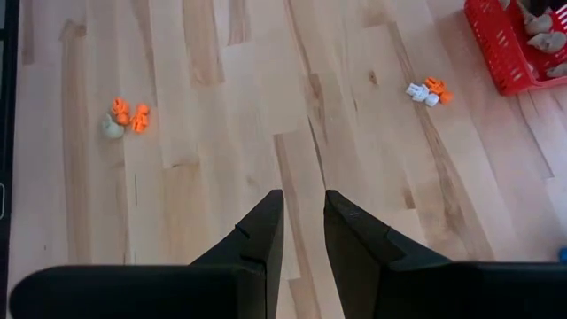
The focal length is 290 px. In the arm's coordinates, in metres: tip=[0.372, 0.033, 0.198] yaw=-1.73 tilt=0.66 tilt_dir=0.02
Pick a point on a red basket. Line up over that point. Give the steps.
Red basket: at (497, 25)
Spot straight below the gripper: (319, 230)
Offset right in the image ≈ 0.189 m
Offset up in the image ≈ 0.200 m
Image right, in the arm's axes = (cos(yaw), sin(yaw)) = (cos(-1.73), sin(-1.73)) = (-0.159, -0.987)
Image up, in the arm's axes = (-sin(yaw), cos(yaw)) = (0.987, -0.159)
Move = offset right · image right + offset up · image up = 0.189 · (-0.159, -0.987) + 0.200 · (0.987, -0.159) = (0.167, -0.218) m
Target = tip + move = (0.372, 0.033) + (0.167, -0.218) = (0.539, -0.185) m
Length of the move = √(0.167² + (-0.218)²) = 0.275 m
Lined up before moving (within 0.02 m)? 0.275 ≥ 0.02, so no
